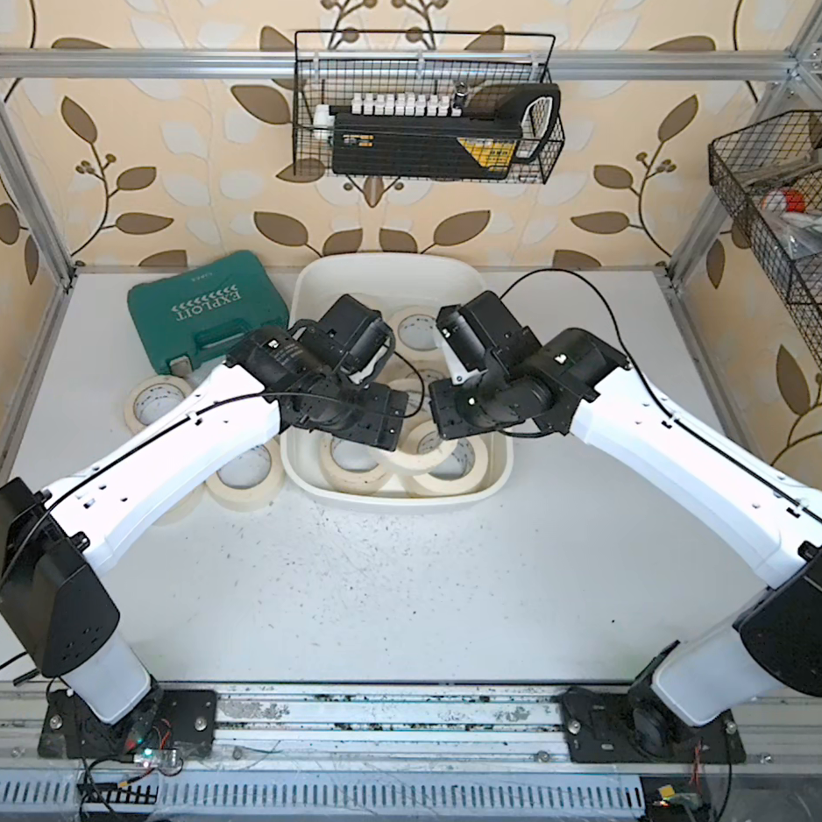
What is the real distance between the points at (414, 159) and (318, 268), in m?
0.30
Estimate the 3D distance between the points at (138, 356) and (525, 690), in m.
0.75
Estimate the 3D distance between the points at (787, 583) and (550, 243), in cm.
85.8
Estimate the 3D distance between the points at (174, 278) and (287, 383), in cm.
70.4
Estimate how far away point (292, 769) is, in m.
0.73
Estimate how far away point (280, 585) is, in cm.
86.7
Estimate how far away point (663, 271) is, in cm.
125.9
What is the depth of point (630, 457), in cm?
51.6
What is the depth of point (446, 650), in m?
0.82
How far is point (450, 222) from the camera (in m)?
1.18
